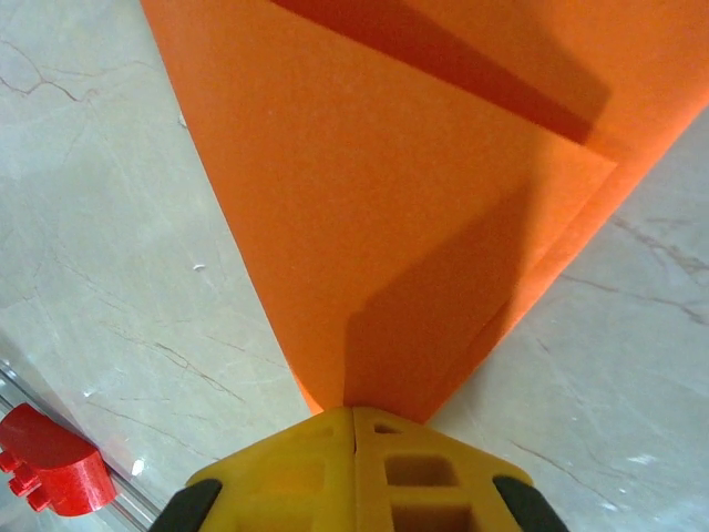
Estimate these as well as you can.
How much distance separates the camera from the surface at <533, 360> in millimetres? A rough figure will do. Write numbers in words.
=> sixty-seven millimetres
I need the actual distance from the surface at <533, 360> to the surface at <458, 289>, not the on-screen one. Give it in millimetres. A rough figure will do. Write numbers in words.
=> seventeen millimetres
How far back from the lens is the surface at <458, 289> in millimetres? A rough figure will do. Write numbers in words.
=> sixty-three millimetres
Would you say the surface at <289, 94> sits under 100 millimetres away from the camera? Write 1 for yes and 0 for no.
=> 1
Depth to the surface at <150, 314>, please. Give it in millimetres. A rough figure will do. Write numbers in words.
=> one hundred nineteen millimetres
